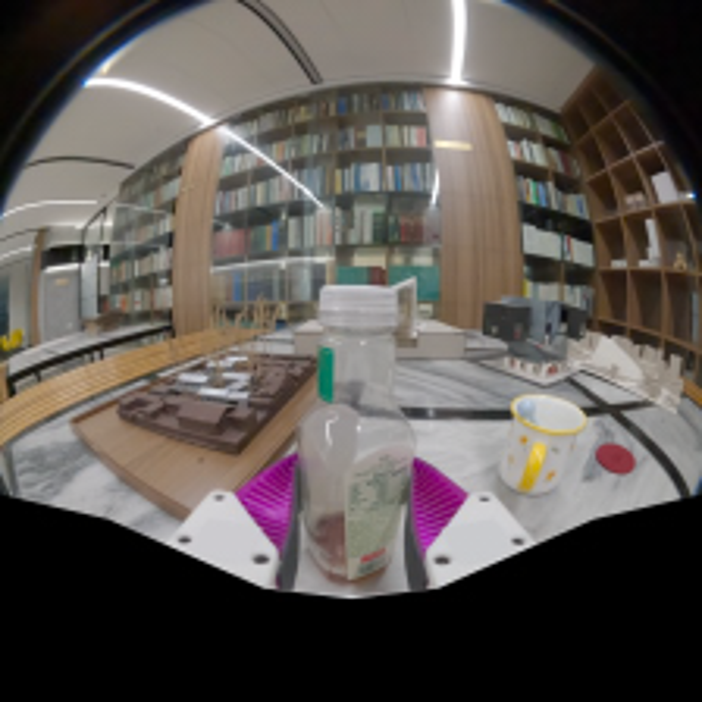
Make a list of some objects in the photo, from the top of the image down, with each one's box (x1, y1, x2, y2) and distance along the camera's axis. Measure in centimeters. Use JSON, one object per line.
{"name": "wooden bookshelf", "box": [210, 85, 442, 320], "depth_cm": 219.7}
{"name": "wooden board", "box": [423, 88, 523, 329], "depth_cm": 190.4}
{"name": "book", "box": [367, 125, 382, 147], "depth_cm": 195.3}
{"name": "wooden board", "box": [172, 128, 226, 335], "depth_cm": 255.4}
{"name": "wooden bookshelf", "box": [107, 144, 188, 323], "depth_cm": 269.9}
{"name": "book", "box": [389, 266, 439, 301], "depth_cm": 218.7}
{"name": "white architectural model", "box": [392, 279, 417, 338], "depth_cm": 84.0}
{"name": "brown architectural model", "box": [119, 354, 317, 454], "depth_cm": 36.2}
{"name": "white architectural model", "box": [479, 354, 577, 385], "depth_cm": 60.3}
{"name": "wooden board", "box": [72, 376, 317, 520], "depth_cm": 25.0}
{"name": "white yellow mug", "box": [498, 395, 586, 495], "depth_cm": 20.0}

